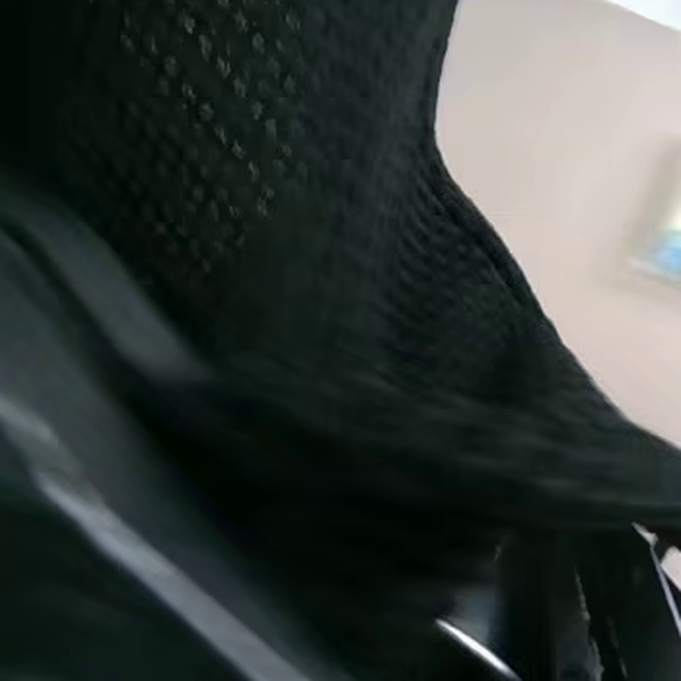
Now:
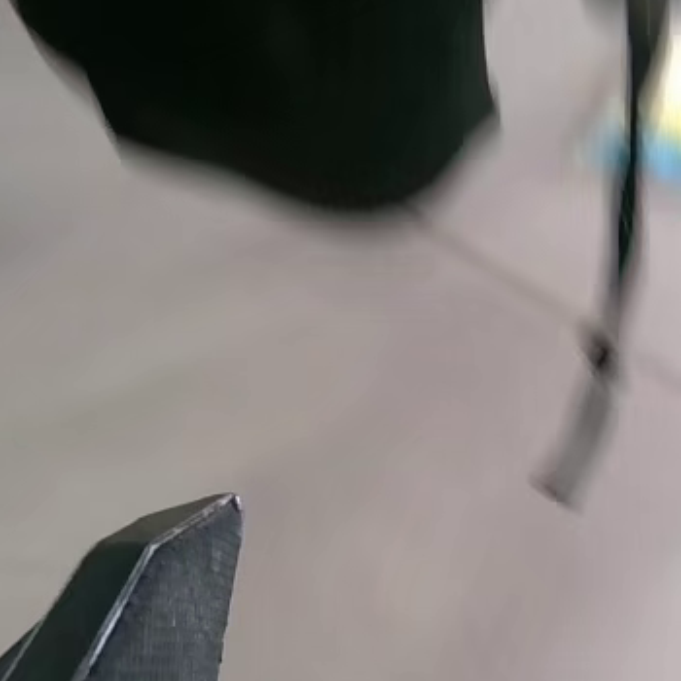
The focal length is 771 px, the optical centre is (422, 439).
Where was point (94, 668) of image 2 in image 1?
on the gripper
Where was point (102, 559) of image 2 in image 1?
on the gripper
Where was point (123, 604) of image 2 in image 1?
on the gripper
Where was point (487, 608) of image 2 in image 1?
out of view
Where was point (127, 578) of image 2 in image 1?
on the gripper
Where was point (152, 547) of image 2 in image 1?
on the gripper
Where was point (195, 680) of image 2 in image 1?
on the gripper
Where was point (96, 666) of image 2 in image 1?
on the gripper
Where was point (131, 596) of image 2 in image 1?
on the gripper
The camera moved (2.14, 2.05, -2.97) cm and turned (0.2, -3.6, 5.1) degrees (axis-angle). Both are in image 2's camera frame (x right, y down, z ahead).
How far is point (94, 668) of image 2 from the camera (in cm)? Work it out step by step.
Same point in image 1: it moves with the camera, so can't triangulate
Depth by eye ≈ 6.2 cm
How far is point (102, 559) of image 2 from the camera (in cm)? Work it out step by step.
Same point in image 1: it moves with the camera, so can't triangulate
Depth by eye ≈ 7.4 cm
